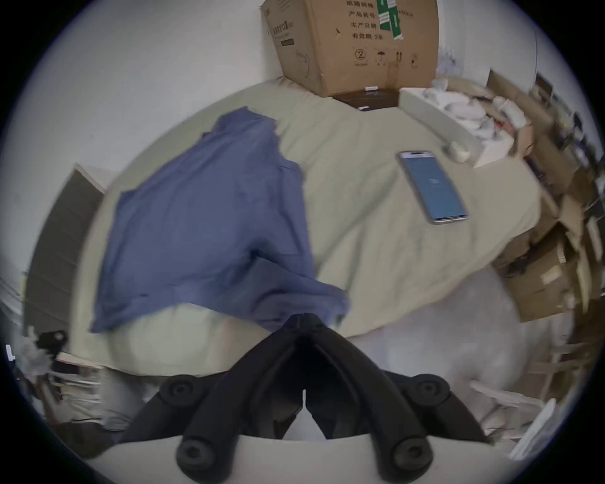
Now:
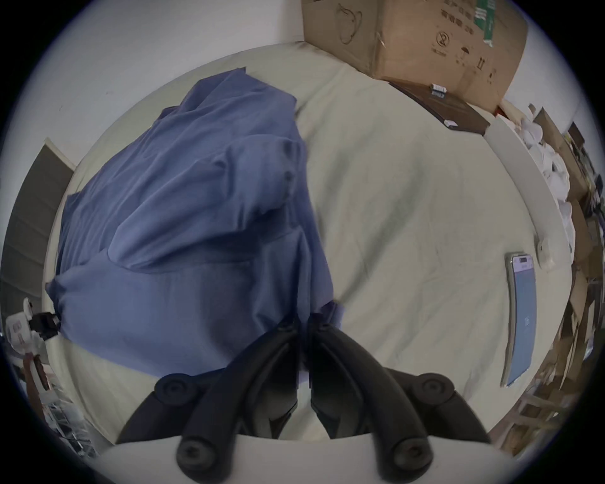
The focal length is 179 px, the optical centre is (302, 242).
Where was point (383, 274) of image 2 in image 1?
[309, 163]
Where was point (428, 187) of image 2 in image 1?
[334, 136]
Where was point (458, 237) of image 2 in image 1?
[349, 148]
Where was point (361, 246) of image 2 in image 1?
[300, 157]
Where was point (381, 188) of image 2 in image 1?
[310, 141]
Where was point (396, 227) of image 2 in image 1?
[315, 150]
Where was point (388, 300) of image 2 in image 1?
[311, 169]
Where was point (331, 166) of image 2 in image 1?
[290, 140]
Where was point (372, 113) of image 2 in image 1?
[312, 116]
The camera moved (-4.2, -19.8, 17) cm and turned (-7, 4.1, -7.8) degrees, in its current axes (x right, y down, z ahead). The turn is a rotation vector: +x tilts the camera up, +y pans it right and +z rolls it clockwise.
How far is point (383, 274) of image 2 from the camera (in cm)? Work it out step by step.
Match in image 1: (309, 163)
Lens distortion: too large to triangulate
Estimated depth: about 11.3 cm
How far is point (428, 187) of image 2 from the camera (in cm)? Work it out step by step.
Match in image 1: (334, 136)
Lens distortion: too large to triangulate
Estimated depth: about 13.5 cm
